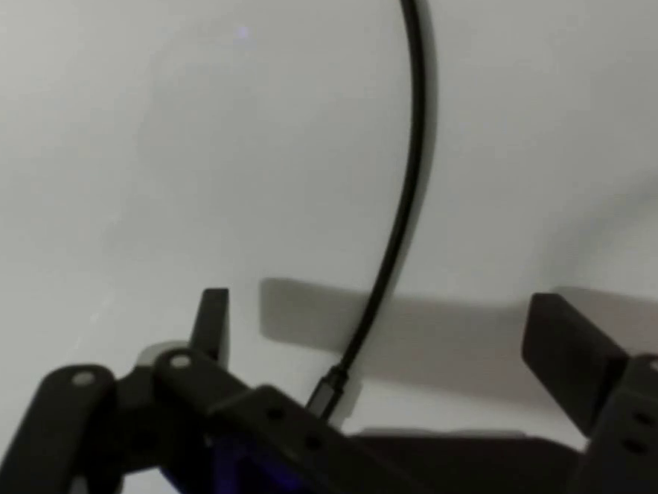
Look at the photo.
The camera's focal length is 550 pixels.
viewer distance to the spot at 363,54:
147 mm
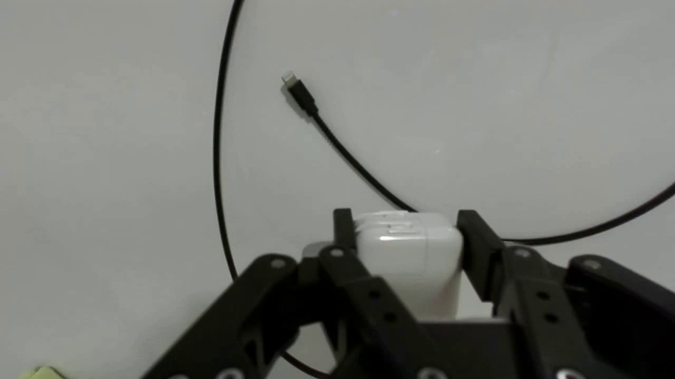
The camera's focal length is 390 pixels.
viewer distance to the spot at 218,89:
218 mm
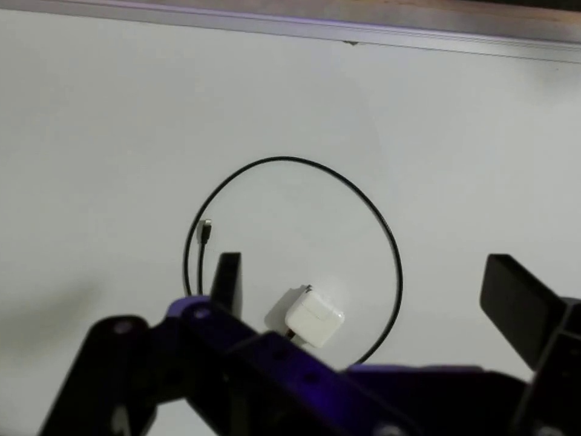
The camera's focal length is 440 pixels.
viewer distance to the white plug block located at 315,318:
417 mm
